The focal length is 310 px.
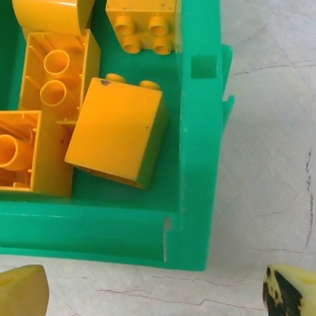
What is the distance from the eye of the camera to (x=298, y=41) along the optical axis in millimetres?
159

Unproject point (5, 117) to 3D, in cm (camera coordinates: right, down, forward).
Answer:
(-6.2, -1.6, 12.3)

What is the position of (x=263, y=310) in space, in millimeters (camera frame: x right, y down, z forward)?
(47, 67, 135)

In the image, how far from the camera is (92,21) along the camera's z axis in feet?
0.57

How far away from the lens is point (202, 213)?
3.99 inches

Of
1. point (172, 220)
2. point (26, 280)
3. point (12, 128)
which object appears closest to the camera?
point (26, 280)

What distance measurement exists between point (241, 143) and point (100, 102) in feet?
0.23

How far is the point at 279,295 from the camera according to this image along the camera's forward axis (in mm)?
82

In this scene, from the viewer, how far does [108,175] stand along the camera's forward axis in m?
0.13

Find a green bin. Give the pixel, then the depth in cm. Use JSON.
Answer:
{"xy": [198, 172], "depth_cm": 9.2}

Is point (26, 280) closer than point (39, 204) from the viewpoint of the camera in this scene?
Yes

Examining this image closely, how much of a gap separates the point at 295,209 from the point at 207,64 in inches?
3.68

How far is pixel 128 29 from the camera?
0.15 meters

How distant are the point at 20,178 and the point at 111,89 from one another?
55mm

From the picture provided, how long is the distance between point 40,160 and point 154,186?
0.183ft

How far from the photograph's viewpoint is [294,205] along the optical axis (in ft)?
0.47

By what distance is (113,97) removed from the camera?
0.13 metres

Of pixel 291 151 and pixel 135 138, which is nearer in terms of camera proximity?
pixel 135 138
